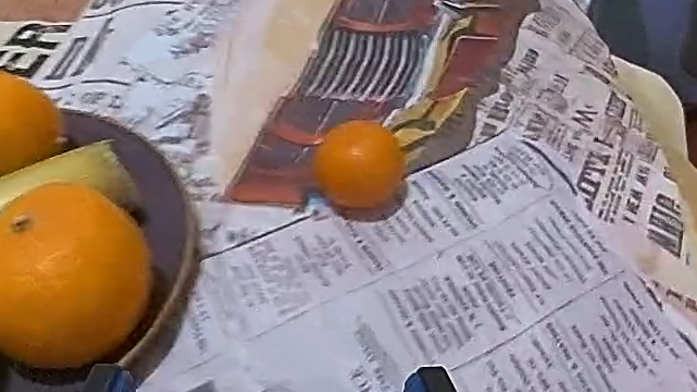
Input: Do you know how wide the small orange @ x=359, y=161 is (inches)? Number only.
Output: 1.5
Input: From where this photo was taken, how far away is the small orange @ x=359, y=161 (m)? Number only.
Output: 0.265
